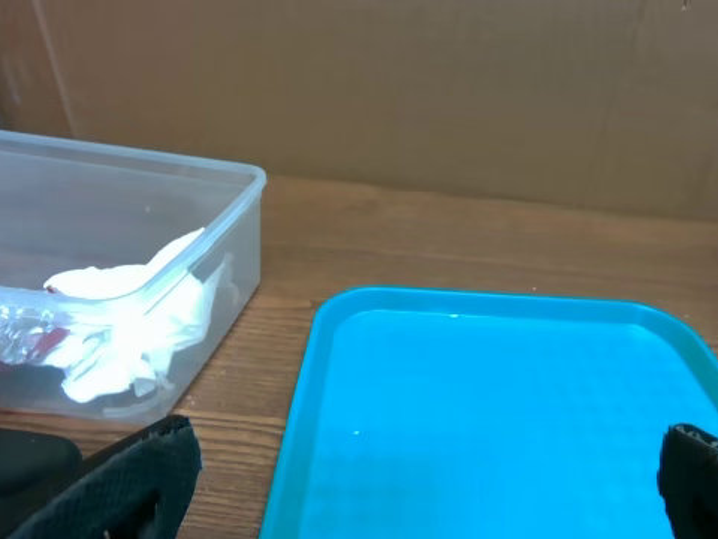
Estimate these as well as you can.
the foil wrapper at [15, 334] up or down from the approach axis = down
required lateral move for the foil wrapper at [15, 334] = left
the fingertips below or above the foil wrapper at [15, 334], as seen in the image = below
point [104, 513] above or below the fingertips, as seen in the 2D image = below
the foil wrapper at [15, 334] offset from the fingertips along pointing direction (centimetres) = 14.4
